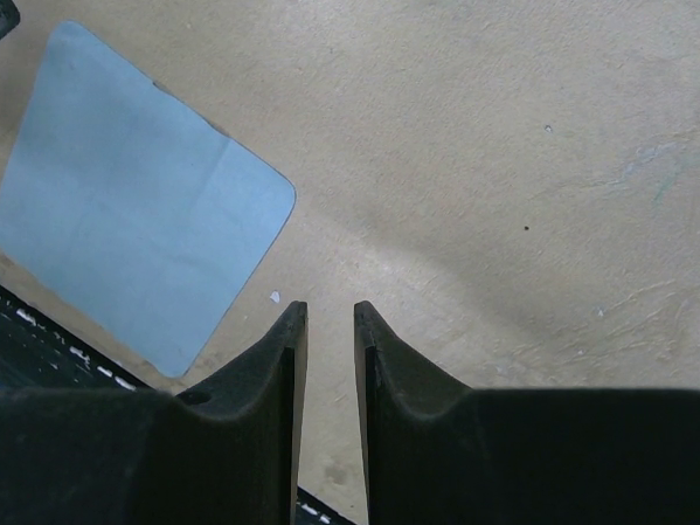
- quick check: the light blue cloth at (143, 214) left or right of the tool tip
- Pretty sure it's left.
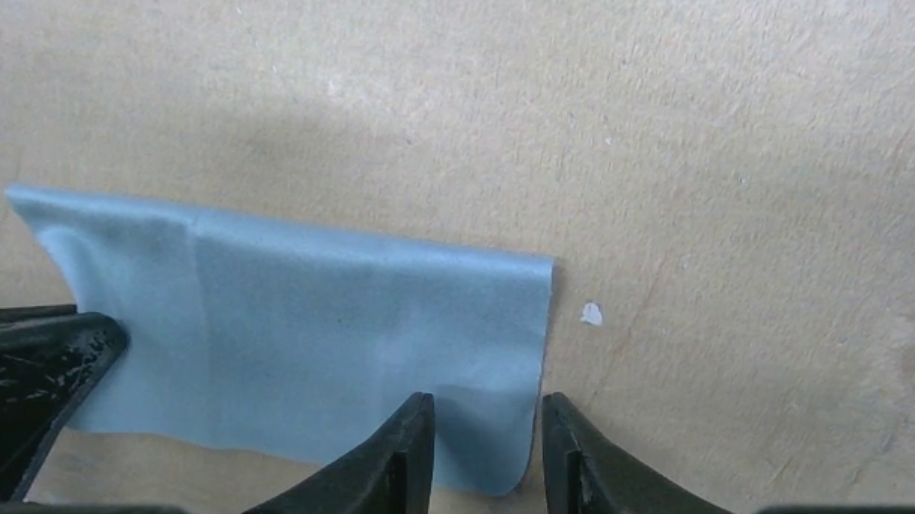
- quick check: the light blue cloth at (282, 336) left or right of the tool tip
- Pretty sure it's left.
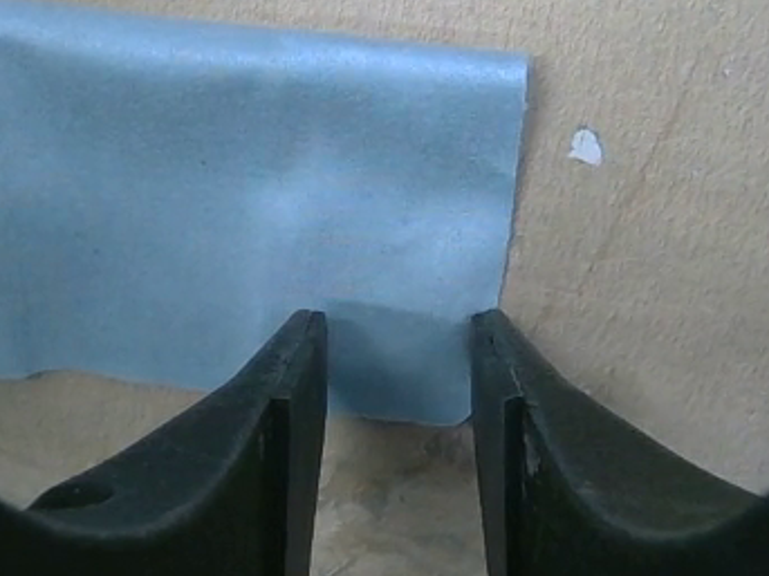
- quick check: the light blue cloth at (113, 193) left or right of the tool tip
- Pretty sure it's left.
